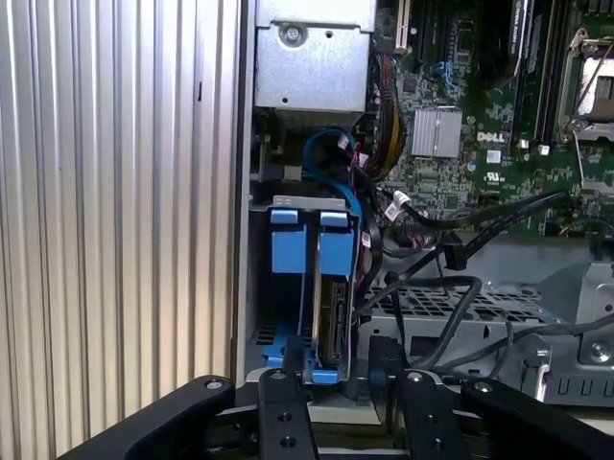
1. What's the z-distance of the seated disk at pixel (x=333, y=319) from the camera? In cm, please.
24.9 cm
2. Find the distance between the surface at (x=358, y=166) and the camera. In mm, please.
285 mm
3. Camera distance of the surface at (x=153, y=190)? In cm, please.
38.5 cm
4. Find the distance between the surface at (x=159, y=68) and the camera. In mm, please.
369 mm
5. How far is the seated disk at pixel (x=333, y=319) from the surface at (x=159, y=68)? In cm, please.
29.7 cm
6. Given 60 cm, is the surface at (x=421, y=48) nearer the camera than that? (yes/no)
yes
